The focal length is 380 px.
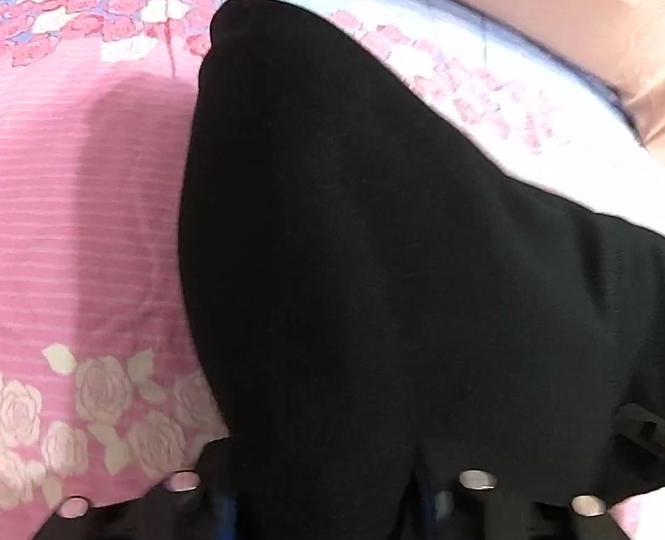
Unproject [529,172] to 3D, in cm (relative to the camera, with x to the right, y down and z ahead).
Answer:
(15.3, -8.0, 26.4)

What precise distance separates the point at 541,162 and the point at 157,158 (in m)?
0.285

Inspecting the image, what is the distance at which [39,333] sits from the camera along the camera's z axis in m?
0.114

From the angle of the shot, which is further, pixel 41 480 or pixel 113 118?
pixel 113 118

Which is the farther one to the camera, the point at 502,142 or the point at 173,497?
the point at 502,142

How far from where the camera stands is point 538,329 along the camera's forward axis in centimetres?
13.9

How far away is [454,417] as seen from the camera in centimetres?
11.8

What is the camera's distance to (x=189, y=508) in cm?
6.3

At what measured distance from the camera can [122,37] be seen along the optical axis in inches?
7.26

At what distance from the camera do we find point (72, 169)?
0.470 ft

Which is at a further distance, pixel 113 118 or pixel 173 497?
pixel 113 118

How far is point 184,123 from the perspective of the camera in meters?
0.173

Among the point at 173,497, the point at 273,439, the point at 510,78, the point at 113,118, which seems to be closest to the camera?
the point at 173,497

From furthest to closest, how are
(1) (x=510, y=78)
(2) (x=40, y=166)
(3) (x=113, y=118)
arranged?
(1) (x=510, y=78) → (3) (x=113, y=118) → (2) (x=40, y=166)

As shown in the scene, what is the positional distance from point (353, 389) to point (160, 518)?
56mm

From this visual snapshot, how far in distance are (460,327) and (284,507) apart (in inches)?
3.30

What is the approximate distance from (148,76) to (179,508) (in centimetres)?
21.0

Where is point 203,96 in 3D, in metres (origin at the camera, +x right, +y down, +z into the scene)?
(-0.048, -0.066, 0.127)

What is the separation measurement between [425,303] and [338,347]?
42 mm

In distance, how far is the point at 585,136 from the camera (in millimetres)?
343

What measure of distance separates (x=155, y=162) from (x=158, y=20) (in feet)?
0.441

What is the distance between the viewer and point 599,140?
1.180 feet

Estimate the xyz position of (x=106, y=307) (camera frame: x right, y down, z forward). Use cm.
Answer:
(-8.8, 1.2, 12.8)
